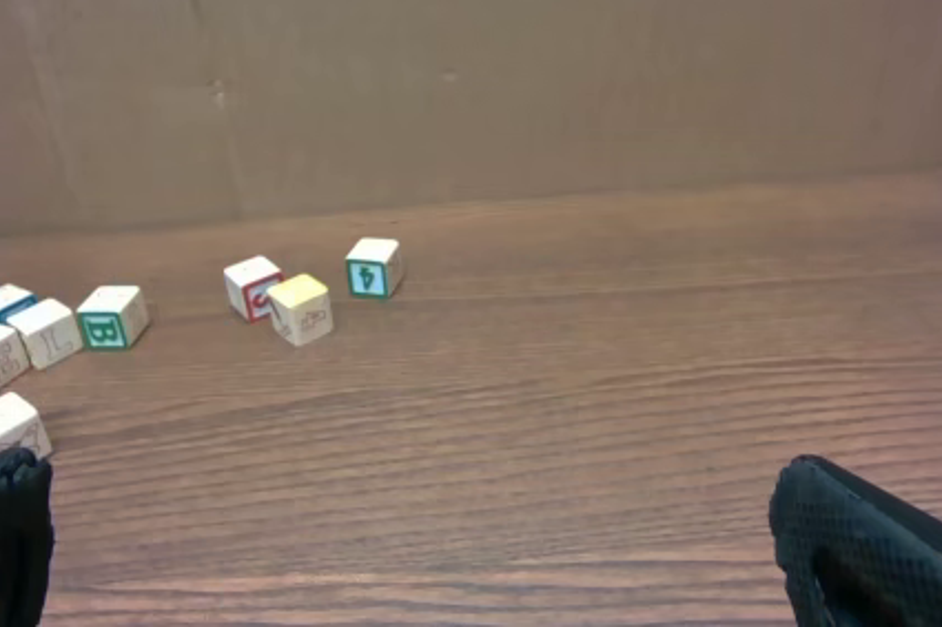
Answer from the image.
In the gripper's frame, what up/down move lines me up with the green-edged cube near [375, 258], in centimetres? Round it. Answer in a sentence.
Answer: The up/down move of the end effector in its own frame that lines it up with the green-edged cube near [375, 258] is 15 centimetres down.
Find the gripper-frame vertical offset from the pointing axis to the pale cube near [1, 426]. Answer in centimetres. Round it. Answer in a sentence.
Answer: The gripper's vertical error to the pale cube near [1, 426], expressed in its own frame, is 17 centimetres down.
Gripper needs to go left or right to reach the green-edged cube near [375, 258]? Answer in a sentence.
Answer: Measured against the claw, the green-edged cube near [375, 258] lies left.
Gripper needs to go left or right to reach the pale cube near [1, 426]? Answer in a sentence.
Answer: Measured against the claw, the pale cube near [1, 426] lies left.
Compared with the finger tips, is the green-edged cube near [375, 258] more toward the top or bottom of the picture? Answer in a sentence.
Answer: The green-edged cube near [375, 258] is closer to the top edge than the finger tips.
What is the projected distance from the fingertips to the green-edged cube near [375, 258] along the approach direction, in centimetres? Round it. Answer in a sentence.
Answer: Along the gripper's pointing direction, the green-edged cube near [375, 258] lies ahead of the fingertips by 36 centimetres.
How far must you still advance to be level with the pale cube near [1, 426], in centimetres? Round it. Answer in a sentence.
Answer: Along where the gripper points, the separation between its tips and the pale cube near [1, 426] is 21 centimetres.
